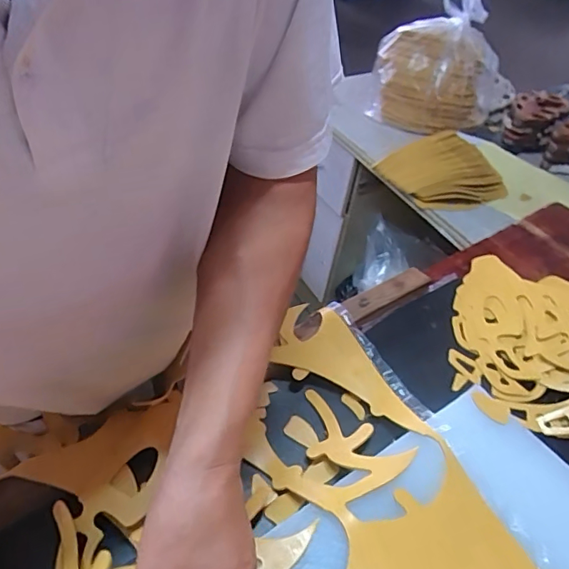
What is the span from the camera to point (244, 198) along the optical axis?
1.178 ft

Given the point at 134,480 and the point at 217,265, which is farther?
the point at 134,480

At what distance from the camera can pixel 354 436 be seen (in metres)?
0.49

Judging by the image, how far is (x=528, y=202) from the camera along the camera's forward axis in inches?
42.74

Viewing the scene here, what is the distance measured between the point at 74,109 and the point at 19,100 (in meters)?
0.03

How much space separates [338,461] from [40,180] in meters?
0.36

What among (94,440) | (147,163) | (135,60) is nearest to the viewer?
(135,60)

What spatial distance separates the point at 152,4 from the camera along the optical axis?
21.9 centimetres

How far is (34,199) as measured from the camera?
0.791 feet

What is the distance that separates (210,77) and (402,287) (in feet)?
1.47

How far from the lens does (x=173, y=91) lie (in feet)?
0.83

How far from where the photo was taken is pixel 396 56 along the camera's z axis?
1182 millimetres

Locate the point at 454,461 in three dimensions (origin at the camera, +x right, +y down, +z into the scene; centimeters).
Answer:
(15.5, 16.1, 45.0)

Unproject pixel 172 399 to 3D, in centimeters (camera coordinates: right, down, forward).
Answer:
(-11.0, 11.3, 48.7)

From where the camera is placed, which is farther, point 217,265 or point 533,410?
point 533,410

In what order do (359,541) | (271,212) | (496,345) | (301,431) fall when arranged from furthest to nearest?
1. (496,345)
2. (301,431)
3. (359,541)
4. (271,212)

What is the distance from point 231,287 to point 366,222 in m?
1.14

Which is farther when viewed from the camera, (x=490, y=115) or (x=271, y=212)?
(x=490, y=115)

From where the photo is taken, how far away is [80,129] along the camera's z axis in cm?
23.2

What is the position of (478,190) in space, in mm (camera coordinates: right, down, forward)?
(413, -201, 1057)

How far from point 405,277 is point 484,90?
812 millimetres

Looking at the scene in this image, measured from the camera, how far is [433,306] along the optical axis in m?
0.65

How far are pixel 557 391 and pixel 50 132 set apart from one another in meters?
0.55
